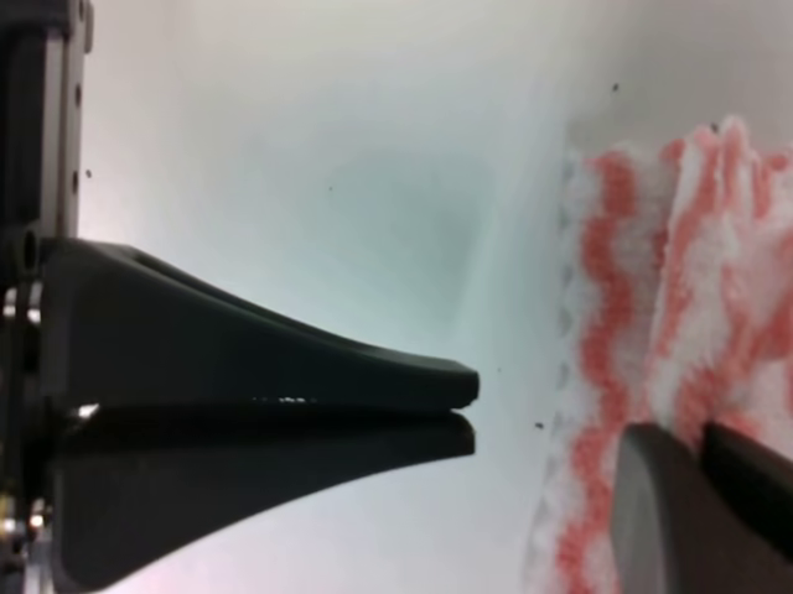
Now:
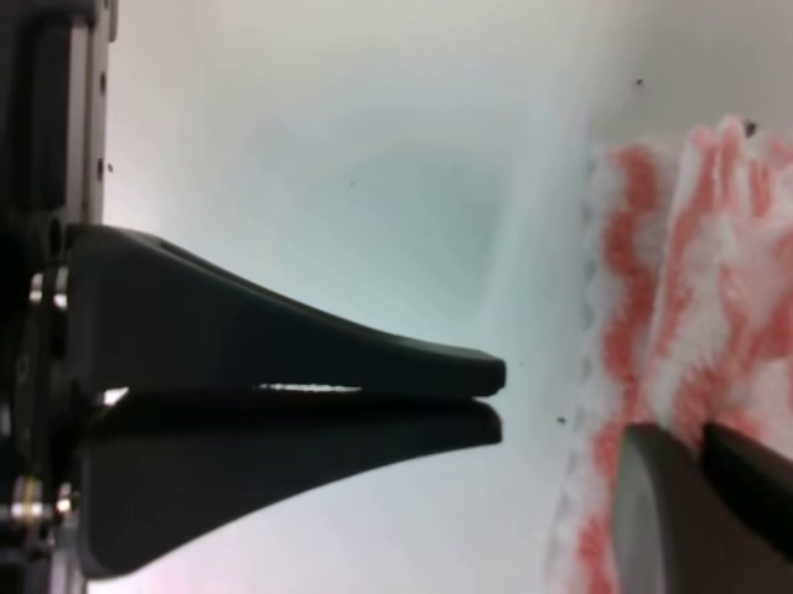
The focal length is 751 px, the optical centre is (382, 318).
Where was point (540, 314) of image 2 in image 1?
[517, 321]
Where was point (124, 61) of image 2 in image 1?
[102, 61]
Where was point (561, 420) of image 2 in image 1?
[539, 425]
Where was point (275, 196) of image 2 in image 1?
[253, 199]
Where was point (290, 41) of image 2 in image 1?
[269, 43]
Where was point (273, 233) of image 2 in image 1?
[250, 236]
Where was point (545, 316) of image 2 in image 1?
[522, 322]
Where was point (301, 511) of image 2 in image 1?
[277, 518]
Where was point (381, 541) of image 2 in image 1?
[356, 549]
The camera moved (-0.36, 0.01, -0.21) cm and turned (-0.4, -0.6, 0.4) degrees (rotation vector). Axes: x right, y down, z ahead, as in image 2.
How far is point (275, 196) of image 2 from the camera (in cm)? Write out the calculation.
Match in image 1: (253, 199)
Lens distortion: small
Corrected for the turn = (253, 199) rotated by (0.4, 0.6, -0.4) degrees = (260, 195)
Disparity in x = 260 − 275 = -15 px
Pixels from centre = 260 − 382 = -122 px
Depth = (focal length × move right − pixels from centre × move ahead) ÷ disparity = (751 × (-0.36) − (-122) × (-0.21)) ÷ (-15) = (-270.36 − 25.62) ÷ (-15) = -295.98 ÷ (-15) = 19.7 cm
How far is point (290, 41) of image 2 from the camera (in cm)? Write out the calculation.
Match in image 1: (269, 43)
Lens distortion: small
Corrected for the turn = (269, 43) rotated by (0.4, 0.6, -0.4) degrees = (275, 38)
Disparity in x = 275 − 290 = -15 px
Pixels from centre = 275 − 382 = -107 px
Depth = (focal length × move right − pixels from centre × move ahead) ÷ disparity = (751 × (-0.36) − (-107) × (-0.21)) ÷ (-15) = (-270.36 − 22.47) ÷ (-15) = -292.83 ÷ (-15) = 19.5 cm
